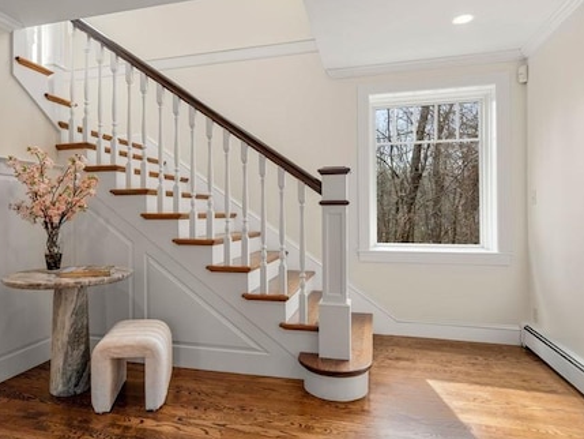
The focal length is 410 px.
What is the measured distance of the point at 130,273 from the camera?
7.86 feet

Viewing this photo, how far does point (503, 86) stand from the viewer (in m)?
3.56

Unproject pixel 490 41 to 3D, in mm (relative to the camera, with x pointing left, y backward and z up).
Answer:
(-1485, -3301, 1350)

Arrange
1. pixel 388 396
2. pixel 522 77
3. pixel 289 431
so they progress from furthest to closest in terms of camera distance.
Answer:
pixel 522 77, pixel 388 396, pixel 289 431

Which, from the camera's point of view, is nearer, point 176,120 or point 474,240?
point 176,120

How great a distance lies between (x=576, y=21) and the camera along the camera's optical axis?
2727 mm

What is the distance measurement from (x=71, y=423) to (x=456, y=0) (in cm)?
325

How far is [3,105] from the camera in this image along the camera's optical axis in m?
2.50

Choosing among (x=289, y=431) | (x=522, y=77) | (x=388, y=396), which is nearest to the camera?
(x=289, y=431)

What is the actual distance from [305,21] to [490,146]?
195 centimetres

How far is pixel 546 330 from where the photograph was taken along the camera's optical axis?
3248 mm

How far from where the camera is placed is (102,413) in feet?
6.89

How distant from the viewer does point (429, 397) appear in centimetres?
250

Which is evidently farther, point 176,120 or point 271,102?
point 271,102

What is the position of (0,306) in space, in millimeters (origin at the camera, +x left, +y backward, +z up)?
(1876, -2451, -558)

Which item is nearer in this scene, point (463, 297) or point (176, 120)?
point (176, 120)

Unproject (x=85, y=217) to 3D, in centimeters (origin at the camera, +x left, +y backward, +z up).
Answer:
(155, -292, 2)

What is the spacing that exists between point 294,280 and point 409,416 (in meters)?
1.42

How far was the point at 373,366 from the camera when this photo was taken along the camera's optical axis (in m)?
2.98

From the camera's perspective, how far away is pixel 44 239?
2.81m

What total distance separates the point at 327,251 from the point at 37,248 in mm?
2040

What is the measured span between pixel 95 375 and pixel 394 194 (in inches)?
113

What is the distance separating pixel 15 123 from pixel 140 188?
93cm
